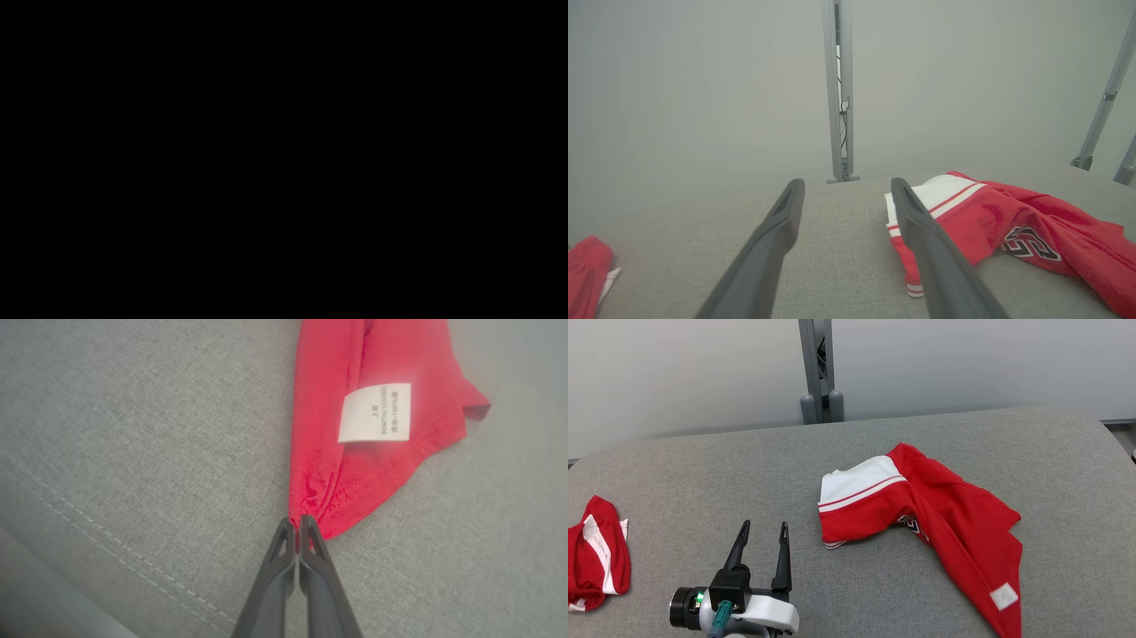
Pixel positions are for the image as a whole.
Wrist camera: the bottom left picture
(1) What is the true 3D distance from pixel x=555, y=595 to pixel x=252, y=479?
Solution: 7.3 inches
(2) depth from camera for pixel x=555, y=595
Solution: 4.8 inches
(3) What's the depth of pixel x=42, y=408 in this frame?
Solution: 5.1 inches
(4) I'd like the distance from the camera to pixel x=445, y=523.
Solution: 5.1 inches
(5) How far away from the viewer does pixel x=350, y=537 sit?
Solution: 4.6 inches
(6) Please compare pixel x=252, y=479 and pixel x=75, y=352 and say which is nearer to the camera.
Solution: pixel x=252, y=479
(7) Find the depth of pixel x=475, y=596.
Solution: 4.5 inches
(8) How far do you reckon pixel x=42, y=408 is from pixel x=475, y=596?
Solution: 9.6 inches
